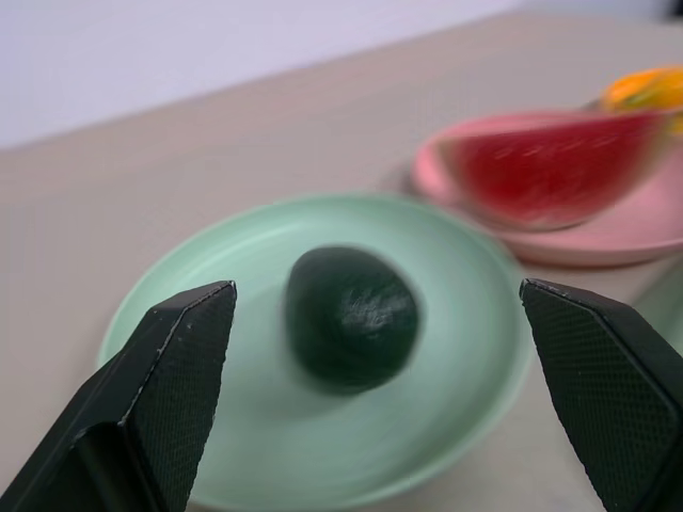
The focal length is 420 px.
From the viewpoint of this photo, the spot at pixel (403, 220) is 24.6 centimeters away.
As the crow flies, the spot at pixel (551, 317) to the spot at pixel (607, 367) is 2.0 centimeters.
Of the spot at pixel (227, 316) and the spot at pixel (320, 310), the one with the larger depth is the spot at pixel (320, 310).
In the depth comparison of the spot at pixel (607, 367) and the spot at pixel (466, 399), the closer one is the spot at pixel (607, 367).
